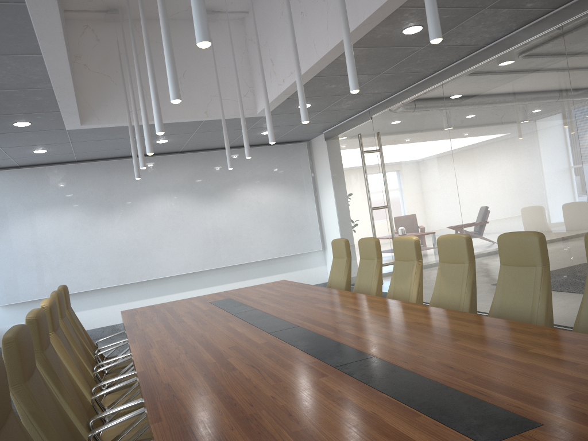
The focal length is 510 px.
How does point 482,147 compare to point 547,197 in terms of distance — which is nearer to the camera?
point 547,197

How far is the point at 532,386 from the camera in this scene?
218 cm

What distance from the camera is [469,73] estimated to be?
6.61 metres

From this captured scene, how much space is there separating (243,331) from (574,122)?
4002 mm

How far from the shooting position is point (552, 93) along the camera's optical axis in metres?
5.50

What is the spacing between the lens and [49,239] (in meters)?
9.64

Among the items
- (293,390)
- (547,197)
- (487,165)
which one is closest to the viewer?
(293,390)

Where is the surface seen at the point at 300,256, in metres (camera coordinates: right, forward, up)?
(0.15, 11.63, -0.83)

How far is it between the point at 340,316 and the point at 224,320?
1.22m

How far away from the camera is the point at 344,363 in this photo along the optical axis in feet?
9.58

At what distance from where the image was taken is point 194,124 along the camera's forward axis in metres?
8.20

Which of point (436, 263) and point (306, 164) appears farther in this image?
point (306, 164)

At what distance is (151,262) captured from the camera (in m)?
10.3

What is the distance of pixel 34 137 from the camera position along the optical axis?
294 inches

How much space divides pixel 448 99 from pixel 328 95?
1712 millimetres

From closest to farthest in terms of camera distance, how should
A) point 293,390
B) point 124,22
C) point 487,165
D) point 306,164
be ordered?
point 293,390 < point 487,165 < point 124,22 < point 306,164

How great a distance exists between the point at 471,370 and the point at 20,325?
235 cm

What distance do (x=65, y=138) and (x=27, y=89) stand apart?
2.59m

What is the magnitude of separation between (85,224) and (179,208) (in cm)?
182

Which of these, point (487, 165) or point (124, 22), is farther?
point (124, 22)

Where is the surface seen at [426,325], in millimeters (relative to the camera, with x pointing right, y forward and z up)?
(914, 3517, -724)

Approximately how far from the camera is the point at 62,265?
9.70 meters

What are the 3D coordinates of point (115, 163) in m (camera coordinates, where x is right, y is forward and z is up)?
(-3.55, 10.13, 1.12)
